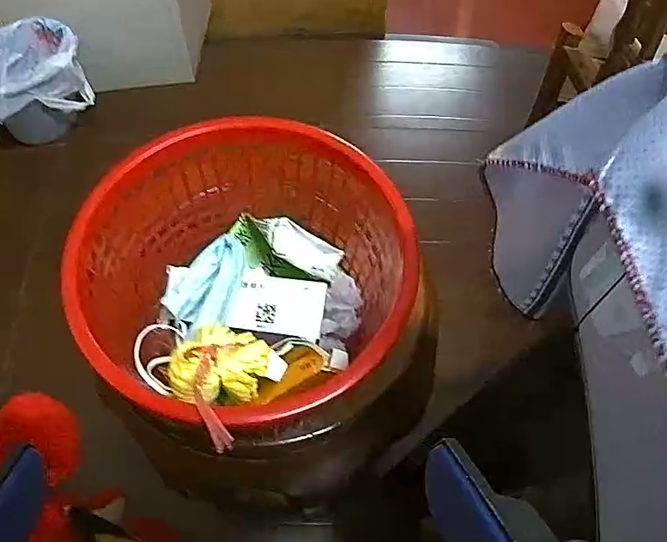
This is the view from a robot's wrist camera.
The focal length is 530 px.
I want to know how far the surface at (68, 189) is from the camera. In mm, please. 1008 millimeters
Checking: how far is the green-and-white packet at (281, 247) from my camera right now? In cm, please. 36.8 centimeters
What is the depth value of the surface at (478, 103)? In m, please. 1.282 meters
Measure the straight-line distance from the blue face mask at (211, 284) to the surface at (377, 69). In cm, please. 116.0 centimeters
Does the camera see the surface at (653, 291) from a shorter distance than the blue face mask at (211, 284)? yep
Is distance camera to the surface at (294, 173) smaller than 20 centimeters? nope
